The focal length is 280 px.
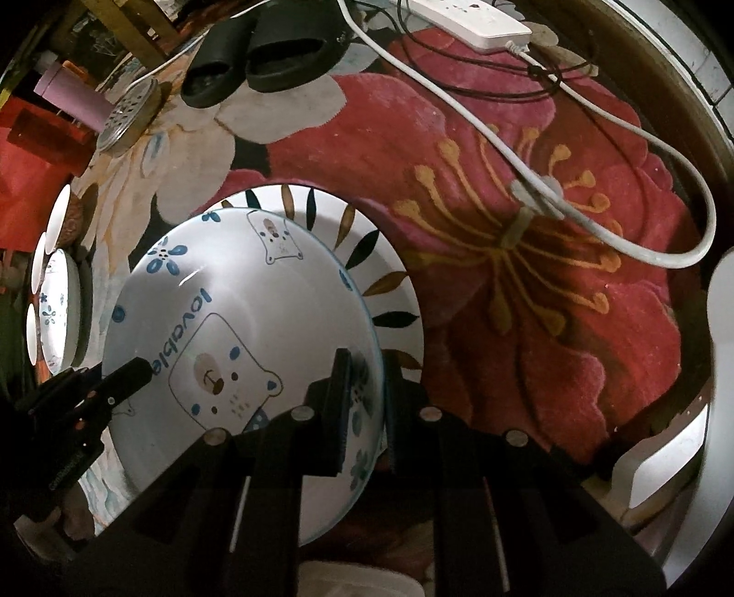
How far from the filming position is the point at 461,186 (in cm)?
18.1

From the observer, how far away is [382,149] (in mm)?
194

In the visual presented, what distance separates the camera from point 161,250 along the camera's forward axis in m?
0.147

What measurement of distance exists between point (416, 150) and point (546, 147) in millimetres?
114

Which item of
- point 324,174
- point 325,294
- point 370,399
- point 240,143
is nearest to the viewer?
point 370,399

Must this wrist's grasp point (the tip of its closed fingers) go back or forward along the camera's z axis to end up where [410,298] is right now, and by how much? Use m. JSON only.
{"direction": "forward", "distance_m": 0.019}

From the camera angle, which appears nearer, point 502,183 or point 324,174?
point 502,183

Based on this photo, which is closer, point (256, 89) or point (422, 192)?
point (422, 192)

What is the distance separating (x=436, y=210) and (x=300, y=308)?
0.366 feet

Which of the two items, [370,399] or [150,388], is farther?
[150,388]

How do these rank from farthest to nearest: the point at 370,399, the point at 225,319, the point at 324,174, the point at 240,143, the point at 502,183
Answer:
the point at 240,143, the point at 324,174, the point at 502,183, the point at 225,319, the point at 370,399

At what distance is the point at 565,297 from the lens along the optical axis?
6.12 inches

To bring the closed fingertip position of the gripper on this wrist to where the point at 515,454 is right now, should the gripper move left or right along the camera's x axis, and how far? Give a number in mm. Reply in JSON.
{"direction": "right", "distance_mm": 41}

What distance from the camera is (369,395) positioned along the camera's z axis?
4.19 inches

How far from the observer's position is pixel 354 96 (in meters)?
0.206

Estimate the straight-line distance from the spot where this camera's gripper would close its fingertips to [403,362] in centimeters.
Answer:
2.8

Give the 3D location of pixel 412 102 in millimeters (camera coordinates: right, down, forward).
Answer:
(42, -160, 196)

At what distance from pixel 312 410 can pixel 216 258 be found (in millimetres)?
120

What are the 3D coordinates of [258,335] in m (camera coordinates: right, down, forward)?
(-0.057, 0.024, 0.147)

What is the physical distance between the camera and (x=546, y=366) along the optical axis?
0.502ft

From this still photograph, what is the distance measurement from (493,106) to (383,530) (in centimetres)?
34.6

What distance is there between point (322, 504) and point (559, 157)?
0.928ft

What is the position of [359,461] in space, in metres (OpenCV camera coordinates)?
(-0.001, 0.064, 0.094)

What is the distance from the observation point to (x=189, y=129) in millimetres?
238

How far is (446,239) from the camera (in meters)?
0.177

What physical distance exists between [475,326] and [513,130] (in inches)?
6.44

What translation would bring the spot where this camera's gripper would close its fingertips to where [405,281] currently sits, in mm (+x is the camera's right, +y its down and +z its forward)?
(22, -42, 20)
